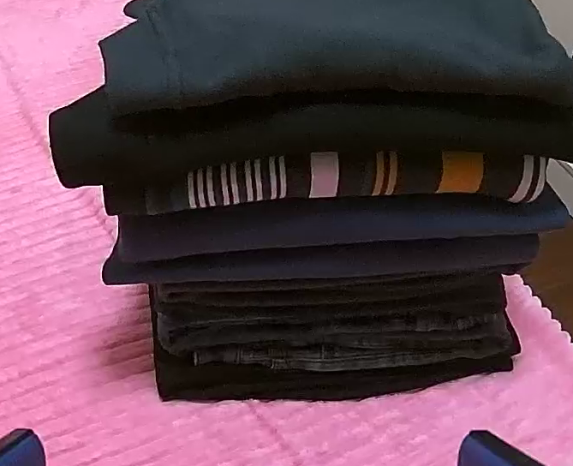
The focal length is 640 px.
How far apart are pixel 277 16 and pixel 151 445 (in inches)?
13.80

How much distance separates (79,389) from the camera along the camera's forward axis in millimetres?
534

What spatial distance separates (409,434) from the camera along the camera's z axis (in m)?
0.530

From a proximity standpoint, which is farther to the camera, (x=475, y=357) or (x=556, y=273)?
(x=556, y=273)

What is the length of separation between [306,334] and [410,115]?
223mm

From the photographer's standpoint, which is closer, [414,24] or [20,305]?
[414,24]

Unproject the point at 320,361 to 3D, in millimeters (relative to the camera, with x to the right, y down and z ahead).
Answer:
(30, 111, 546)

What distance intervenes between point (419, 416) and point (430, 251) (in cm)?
16.1

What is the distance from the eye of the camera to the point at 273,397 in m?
0.545

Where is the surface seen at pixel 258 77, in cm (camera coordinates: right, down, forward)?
(-1.6, -9.0, 36.3)

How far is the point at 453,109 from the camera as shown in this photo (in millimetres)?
395

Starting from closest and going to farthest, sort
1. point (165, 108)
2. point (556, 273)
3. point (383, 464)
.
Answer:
point (165, 108) < point (383, 464) < point (556, 273)

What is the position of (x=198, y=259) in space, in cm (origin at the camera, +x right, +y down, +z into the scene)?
(-6.5, 1.9, 46.6)

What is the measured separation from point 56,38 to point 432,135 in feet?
2.637

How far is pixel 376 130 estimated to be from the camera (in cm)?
39.2

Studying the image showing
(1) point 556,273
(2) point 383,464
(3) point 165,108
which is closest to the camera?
(3) point 165,108

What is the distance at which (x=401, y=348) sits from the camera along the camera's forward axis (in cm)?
55.2

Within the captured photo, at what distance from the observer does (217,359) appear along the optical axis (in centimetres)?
54.2

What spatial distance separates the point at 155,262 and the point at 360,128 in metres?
0.183

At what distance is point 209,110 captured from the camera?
0.380 meters

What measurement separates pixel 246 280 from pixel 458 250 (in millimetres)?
166

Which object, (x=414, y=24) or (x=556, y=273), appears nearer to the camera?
(x=414, y=24)

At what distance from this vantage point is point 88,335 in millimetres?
578
